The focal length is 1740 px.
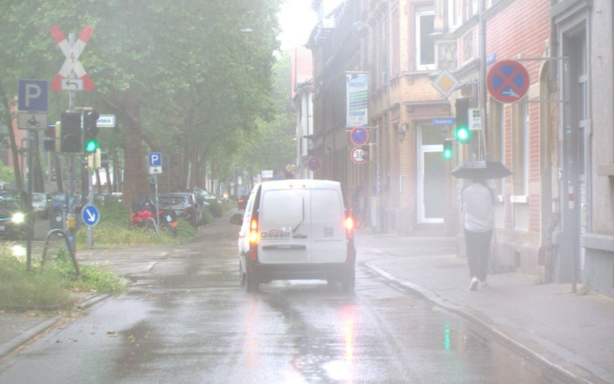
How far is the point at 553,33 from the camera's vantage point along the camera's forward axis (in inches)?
1089

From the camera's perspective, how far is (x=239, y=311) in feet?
73.3

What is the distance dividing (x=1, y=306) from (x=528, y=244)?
11898 mm

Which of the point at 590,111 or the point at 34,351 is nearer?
the point at 34,351

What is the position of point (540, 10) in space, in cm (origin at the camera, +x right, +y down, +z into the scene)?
(383, -294, 2863)

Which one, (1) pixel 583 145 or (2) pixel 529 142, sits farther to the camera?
(2) pixel 529 142

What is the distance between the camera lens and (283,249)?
26975mm

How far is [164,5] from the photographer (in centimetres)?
5679

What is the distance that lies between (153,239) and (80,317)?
35424 mm

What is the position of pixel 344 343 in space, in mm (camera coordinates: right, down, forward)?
(577, 2349, 27190)

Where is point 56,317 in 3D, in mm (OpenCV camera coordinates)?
(-2908, 1448, 20243)

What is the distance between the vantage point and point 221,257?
27.1m

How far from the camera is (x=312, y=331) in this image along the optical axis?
2708cm

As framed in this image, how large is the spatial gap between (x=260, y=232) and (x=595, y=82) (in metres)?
5.97

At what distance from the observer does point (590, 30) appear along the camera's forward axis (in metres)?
24.7

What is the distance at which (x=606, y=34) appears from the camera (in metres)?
23.1

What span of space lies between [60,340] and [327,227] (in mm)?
9873

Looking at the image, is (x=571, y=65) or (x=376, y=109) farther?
(x=376, y=109)

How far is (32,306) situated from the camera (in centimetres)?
2090

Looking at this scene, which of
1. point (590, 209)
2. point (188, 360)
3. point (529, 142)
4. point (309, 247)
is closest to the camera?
point (188, 360)

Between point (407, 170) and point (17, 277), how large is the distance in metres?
33.9

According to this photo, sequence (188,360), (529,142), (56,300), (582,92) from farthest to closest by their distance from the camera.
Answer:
(529,142)
(582,92)
(56,300)
(188,360)

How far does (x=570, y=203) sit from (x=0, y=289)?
8949mm
